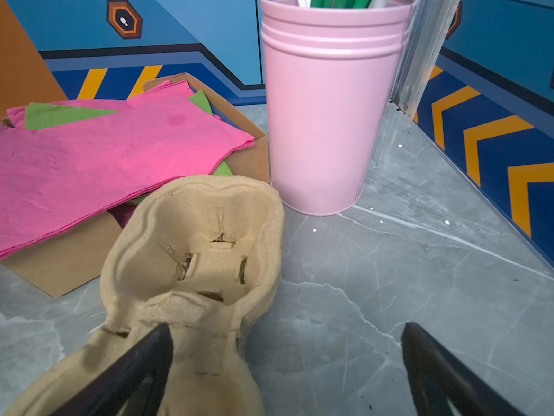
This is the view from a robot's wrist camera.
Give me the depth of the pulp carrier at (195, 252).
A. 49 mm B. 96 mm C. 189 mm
C.
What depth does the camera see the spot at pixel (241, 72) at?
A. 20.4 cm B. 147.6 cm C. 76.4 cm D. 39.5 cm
D.
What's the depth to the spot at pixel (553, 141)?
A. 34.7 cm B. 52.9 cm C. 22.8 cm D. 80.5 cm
C.
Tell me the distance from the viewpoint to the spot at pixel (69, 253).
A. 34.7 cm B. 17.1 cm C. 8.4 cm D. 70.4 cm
B.
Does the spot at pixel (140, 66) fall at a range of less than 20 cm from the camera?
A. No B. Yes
A.
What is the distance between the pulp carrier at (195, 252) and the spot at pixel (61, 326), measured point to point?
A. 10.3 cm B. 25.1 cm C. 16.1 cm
A.
